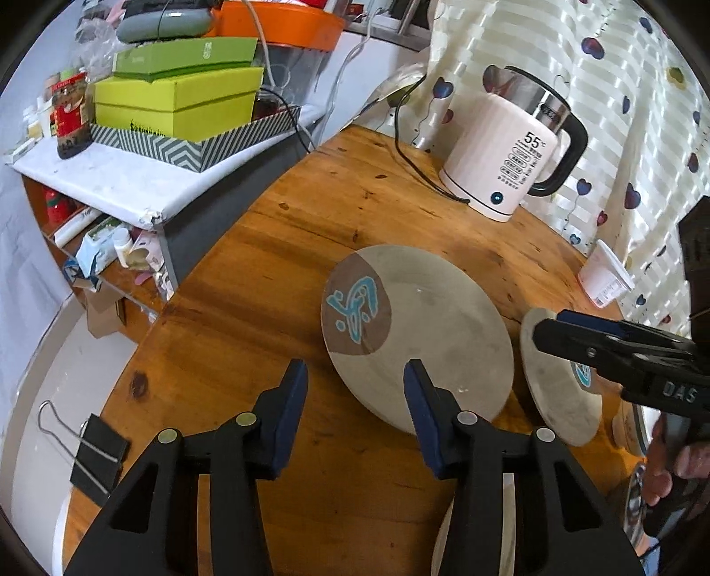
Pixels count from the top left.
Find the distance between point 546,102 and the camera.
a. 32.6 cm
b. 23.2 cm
b. 23.2 cm
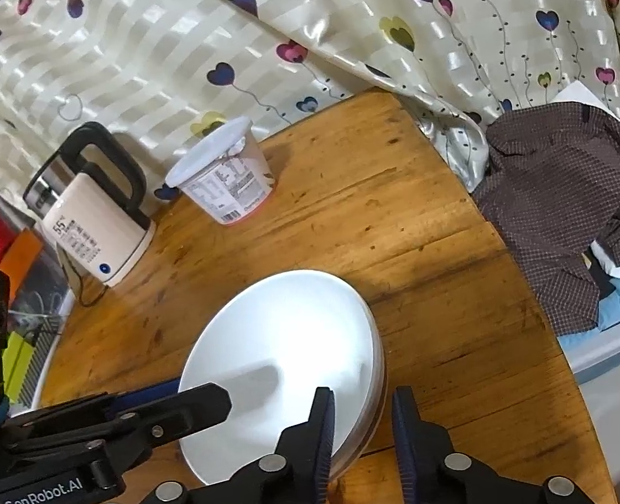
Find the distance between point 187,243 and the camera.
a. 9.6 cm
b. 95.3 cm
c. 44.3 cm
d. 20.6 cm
c. 44.3 cm
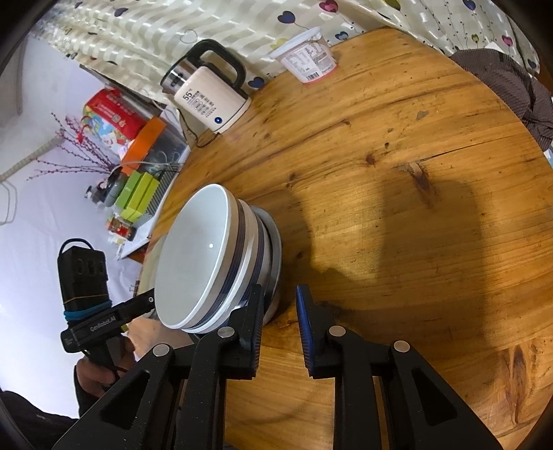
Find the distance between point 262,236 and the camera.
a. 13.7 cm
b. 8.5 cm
a. 13.7 cm
